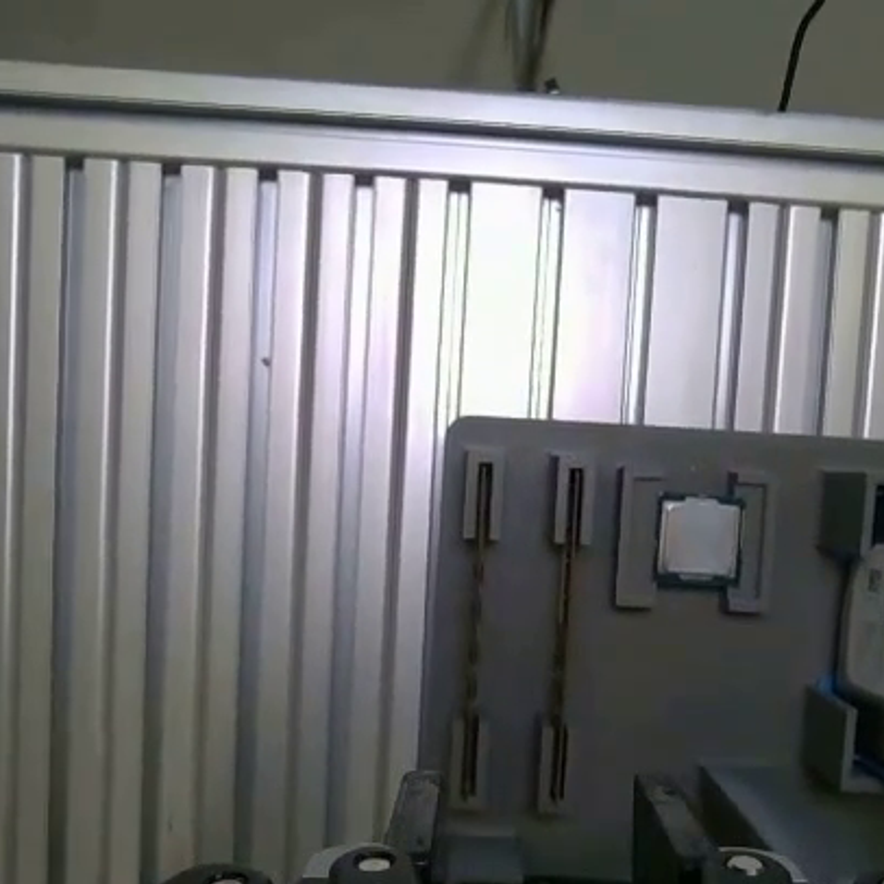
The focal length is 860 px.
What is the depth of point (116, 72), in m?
0.346
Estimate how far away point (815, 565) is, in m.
0.362
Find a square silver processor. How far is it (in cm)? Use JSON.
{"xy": [697, 549], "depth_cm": 34.9}
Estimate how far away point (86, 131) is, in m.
0.349
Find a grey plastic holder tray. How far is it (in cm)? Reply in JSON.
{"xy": [686, 676], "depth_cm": 36.4}
